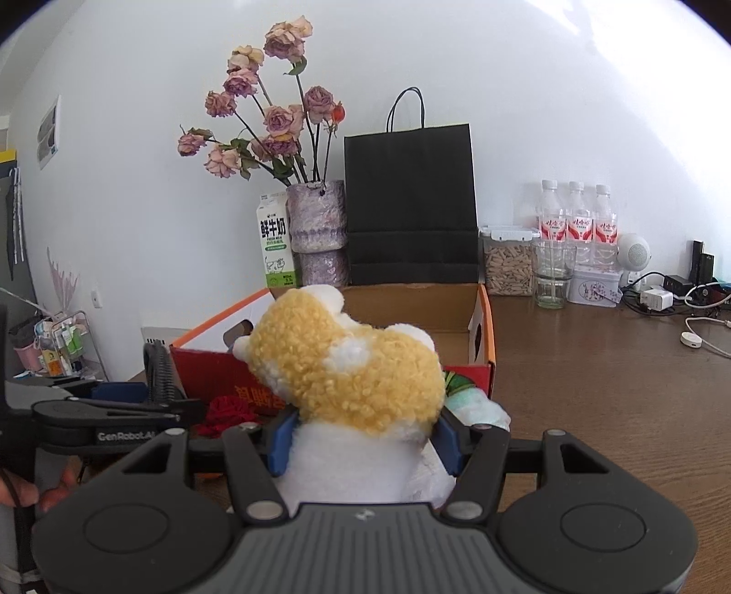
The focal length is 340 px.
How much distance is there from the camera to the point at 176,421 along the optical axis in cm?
17.8

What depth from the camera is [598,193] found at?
546 millimetres

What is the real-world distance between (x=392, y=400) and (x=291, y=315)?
0.057m

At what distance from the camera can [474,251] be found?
59.6cm

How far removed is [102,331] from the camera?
1321 mm

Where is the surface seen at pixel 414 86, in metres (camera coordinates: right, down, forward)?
(0.105, -0.530, 0.598)

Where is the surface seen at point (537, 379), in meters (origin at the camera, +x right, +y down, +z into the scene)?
(0.191, 0.056, 0.345)

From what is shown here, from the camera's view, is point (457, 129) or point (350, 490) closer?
point (350, 490)

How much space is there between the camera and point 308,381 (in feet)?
0.404

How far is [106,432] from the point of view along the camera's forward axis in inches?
5.11

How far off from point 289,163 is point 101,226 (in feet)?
3.473

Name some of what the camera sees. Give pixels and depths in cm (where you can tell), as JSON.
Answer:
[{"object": "brown wooden table", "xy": [594, 375], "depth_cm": 33.1}, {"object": "red cardboard box", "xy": [480, 320]}, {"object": "yellow-and-white plush toy", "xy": [352, 366], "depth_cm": 11.9}, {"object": "black paper bag", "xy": [411, 206], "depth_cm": 61.2}]

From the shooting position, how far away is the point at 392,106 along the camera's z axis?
61.0 centimetres

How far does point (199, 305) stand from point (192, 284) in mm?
73

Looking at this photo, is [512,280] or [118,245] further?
[118,245]

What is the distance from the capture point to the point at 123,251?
1.070 m

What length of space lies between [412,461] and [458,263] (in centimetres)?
55.2
